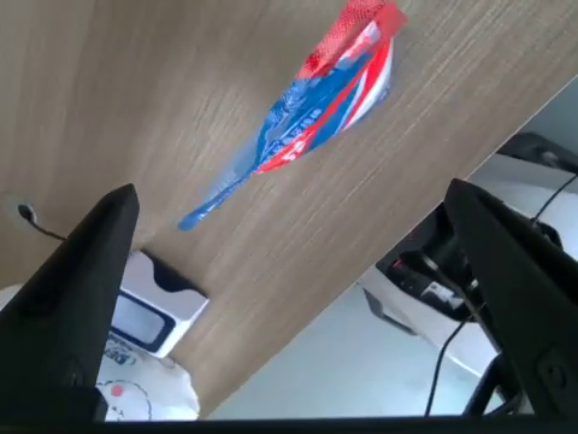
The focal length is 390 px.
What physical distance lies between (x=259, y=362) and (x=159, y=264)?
0.185 metres

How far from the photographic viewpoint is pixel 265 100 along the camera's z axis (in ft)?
1.182

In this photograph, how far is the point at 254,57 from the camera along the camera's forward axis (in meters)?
0.346

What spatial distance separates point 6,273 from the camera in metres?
0.591

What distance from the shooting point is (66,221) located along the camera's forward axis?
0.502 meters

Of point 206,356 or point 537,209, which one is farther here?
point 537,209

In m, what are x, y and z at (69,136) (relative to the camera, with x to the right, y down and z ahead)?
(-0.253, -0.093, 0.434)

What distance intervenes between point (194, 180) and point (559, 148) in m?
1.086

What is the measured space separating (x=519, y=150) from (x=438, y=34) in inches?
36.22

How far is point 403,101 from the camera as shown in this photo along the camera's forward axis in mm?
333

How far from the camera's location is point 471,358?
1021 mm

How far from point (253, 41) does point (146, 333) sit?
1.135 feet

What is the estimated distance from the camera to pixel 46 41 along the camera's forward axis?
1.265 feet

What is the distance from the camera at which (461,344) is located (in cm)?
101.4

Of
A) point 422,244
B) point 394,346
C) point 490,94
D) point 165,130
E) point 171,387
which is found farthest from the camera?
point 394,346

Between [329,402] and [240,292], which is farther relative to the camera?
[329,402]

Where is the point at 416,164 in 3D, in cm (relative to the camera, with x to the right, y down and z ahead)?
(11.1, -4.6, 35.5)

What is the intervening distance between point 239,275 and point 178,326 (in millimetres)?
92

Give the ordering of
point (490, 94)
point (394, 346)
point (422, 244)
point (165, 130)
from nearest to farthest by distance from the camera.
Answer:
point (490, 94), point (165, 130), point (422, 244), point (394, 346)

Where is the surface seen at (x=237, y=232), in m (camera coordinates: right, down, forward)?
(-0.057, 0.017, 0.435)

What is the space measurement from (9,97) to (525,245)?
20.56 inches

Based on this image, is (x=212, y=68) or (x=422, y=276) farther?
(x=422, y=276)

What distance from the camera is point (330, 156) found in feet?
1.211
